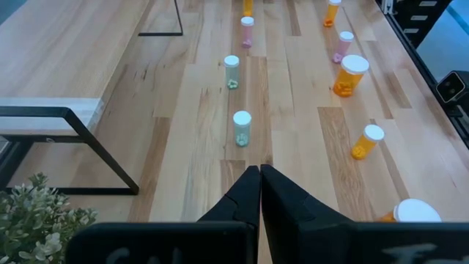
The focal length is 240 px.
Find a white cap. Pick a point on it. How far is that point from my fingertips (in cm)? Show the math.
Where the fingertips would meet: at (258, 175), depth ~ 11.0 cm
White cap: at (412, 211), depth ~ 26.5 cm
Ahead = object depth - fingertip depth = 26.5 - 11.0 = 15.5 cm
Right of the fingertips ~ 18.9 cm
Down from the fingertips ~ 6.8 cm
Distance = sqrt(ahead**2 + right**2 + down**2) = sqrt(15.5**2 + 18.9**2 + 6.8**2) = 25.4 cm
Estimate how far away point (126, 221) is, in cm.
32.4
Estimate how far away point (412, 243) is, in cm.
3.6
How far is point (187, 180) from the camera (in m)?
0.359
